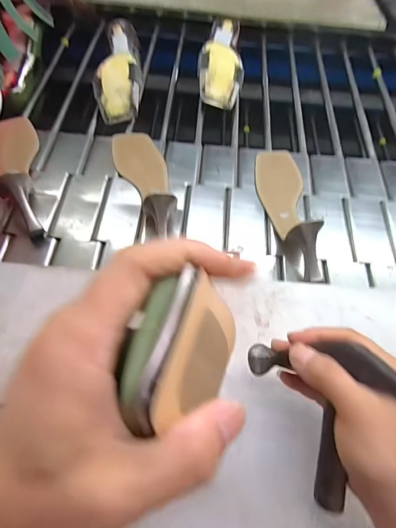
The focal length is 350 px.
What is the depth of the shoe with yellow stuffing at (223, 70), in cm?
69.3
